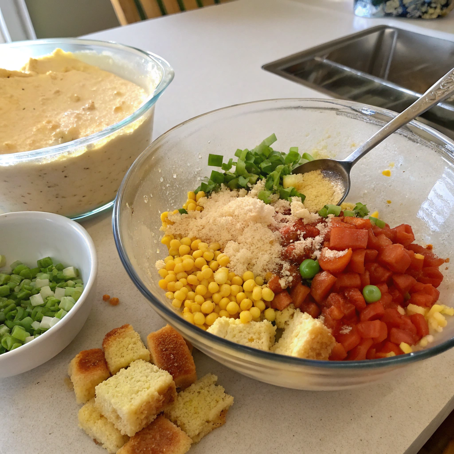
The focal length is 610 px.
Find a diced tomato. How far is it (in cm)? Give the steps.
Location: (347, 239)
Opposite edges: (329, 239), (366, 239)
Span in the image = 366 − 329 = 37 px
Physical span ≈ 2.6 cm
Distance = focal length × physical span / span in the image = 610 × 2.6 / 37 = 42.9 cm
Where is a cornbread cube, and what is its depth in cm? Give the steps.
Location: (135, 396)
Opposite edges: (102, 414), (171, 377)
Span in the image = √((171 − 102)² + (414 − 377)²) = 78 px
Physical span ≈ 4.8 cm
Distance = focal length × physical span / span in the image = 610 × 4.8 / 78 = 37.5 cm
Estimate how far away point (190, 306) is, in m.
0.426
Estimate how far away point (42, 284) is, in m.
0.450
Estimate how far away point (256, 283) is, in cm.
43.8
